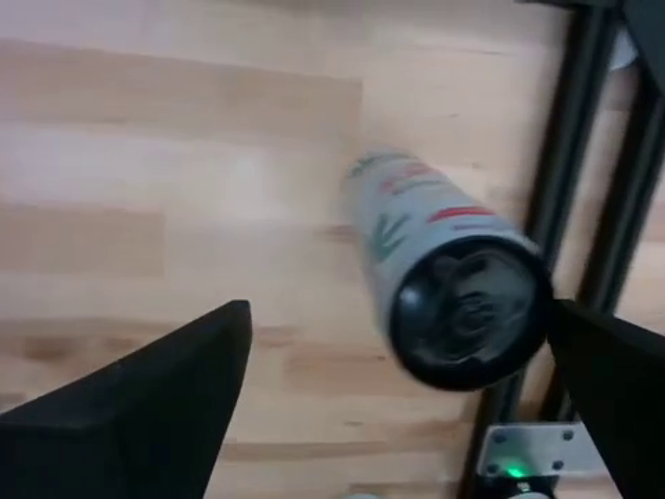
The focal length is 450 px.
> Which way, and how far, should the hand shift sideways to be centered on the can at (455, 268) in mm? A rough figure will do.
Right by 16 mm
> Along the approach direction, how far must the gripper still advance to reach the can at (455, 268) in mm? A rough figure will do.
28 mm
